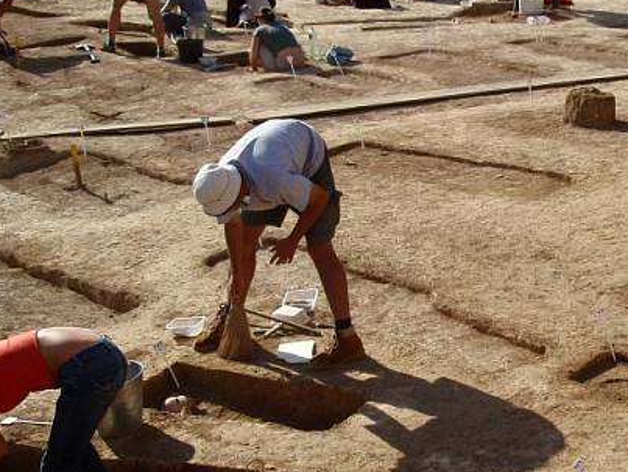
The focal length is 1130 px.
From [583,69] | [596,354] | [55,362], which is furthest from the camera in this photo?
[583,69]

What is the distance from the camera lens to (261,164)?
517 centimetres

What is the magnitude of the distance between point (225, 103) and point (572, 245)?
5093 millimetres

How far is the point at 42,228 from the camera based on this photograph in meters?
7.94

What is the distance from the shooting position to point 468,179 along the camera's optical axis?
27.3 feet

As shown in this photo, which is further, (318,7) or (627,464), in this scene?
(318,7)

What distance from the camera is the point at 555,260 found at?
654 cm

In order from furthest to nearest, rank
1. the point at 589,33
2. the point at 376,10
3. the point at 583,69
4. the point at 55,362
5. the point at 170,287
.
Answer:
1. the point at 376,10
2. the point at 589,33
3. the point at 583,69
4. the point at 170,287
5. the point at 55,362

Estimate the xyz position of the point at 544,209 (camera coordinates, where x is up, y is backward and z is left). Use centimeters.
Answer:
(18, -745, -154)

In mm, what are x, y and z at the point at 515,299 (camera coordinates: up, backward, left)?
(-346, -6049, -1085)

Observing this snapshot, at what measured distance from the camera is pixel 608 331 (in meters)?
5.57

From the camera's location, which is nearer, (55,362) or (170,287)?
(55,362)

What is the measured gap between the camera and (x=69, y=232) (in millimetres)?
7738

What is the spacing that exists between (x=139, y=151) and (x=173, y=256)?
2.64 m

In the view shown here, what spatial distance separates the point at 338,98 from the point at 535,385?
637 centimetres

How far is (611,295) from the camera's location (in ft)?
19.7

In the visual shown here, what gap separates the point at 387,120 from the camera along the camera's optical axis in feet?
33.1

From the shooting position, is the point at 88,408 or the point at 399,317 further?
the point at 399,317

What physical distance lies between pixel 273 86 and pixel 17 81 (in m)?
2.84

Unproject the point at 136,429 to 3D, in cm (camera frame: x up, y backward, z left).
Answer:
(-85, -511, 78)

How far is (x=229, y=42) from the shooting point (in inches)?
566

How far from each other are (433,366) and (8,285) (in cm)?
297

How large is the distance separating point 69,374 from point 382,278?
101 inches
